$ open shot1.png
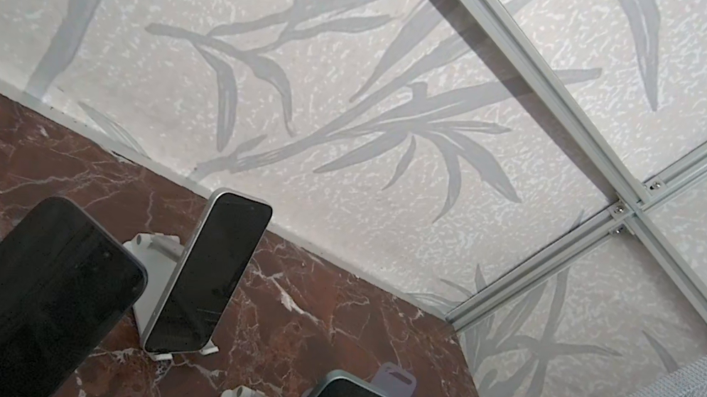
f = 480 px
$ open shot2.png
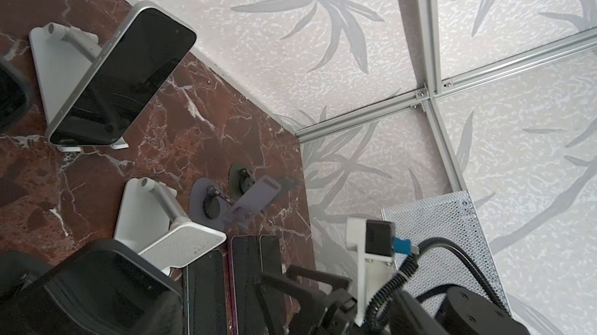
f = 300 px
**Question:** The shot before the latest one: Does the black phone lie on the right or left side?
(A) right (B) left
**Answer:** B

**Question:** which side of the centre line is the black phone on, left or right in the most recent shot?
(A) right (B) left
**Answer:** B

